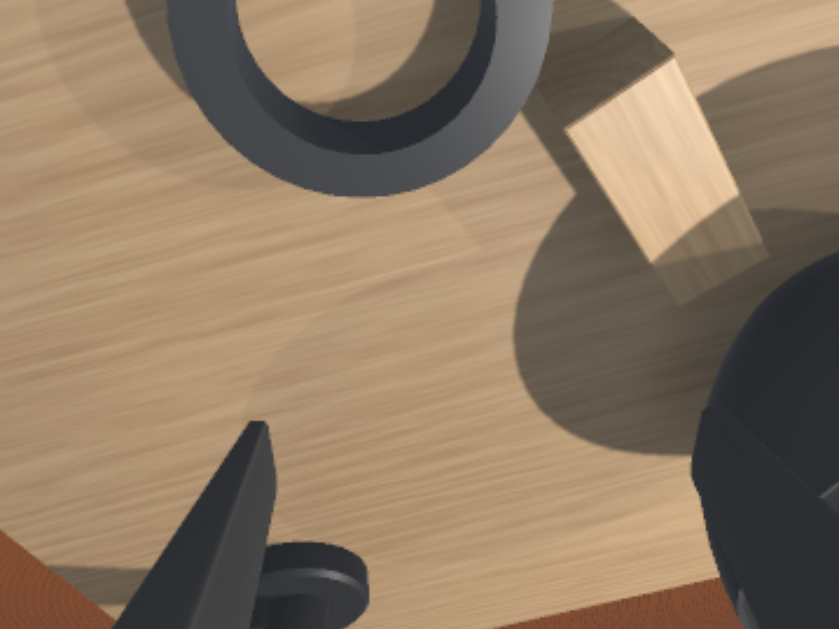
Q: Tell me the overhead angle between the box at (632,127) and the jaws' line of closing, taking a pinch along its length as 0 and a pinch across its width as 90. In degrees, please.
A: 56 deg
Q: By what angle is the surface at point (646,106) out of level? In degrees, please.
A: 0 deg
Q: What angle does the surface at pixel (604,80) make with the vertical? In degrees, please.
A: 0 deg
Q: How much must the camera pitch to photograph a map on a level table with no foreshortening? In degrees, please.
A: 42 deg
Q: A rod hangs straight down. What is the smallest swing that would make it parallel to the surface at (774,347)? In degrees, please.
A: 25 deg
